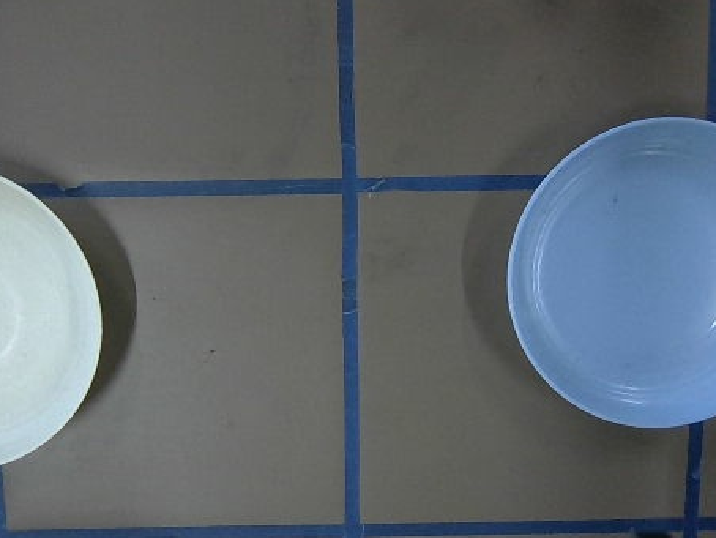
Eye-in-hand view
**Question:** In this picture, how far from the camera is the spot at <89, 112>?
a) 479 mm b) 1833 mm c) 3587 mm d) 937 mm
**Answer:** a

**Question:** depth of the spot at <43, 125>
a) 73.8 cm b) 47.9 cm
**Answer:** b

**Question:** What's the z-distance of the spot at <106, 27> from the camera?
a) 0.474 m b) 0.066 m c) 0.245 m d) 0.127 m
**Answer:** a

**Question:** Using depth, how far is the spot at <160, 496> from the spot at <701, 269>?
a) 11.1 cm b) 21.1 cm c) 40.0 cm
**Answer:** c

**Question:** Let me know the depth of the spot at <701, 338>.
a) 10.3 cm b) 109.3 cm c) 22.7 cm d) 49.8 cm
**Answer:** d

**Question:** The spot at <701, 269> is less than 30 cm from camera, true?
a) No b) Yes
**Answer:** a

